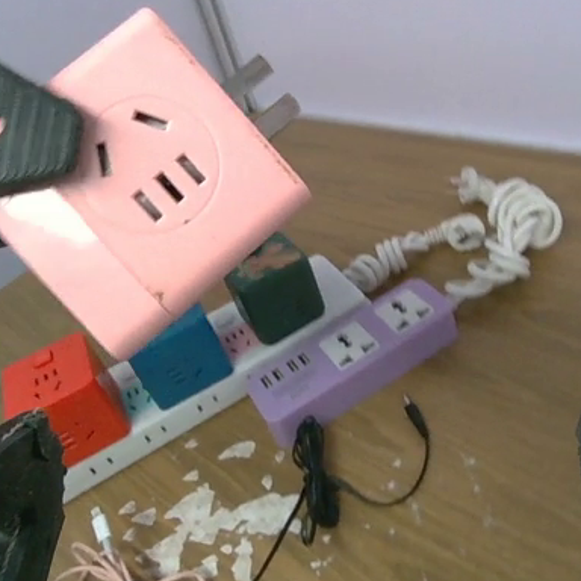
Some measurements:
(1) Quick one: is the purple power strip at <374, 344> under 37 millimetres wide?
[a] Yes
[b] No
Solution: b
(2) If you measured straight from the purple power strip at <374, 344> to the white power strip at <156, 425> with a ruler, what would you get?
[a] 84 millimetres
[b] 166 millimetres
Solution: b
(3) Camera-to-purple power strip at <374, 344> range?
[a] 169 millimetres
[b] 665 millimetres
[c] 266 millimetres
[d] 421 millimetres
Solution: d
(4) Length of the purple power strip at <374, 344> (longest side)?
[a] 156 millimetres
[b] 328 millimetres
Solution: a
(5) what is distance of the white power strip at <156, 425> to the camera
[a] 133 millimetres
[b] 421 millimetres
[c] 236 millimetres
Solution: b
